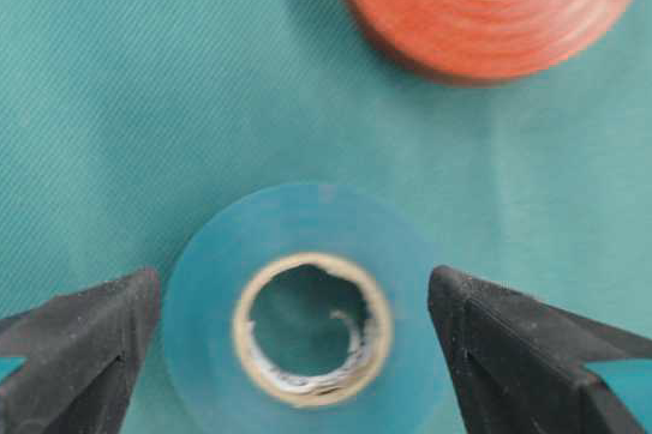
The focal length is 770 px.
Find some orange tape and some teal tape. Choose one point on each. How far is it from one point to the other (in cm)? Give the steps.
Orange tape: at (490, 26), depth ≈ 18.0 cm
Teal tape: at (305, 327), depth ≈ 20.0 cm
Offset across the image ≈ 8.4 cm
Depth offset = 20.0 - 18.0 = 2.0 cm
Total distance = √(offset across the image² + depth offset²) = √(8.4² + 2.0²) = 8.6 cm
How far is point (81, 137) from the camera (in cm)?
19.8
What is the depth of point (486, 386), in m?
0.136
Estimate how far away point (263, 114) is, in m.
0.198
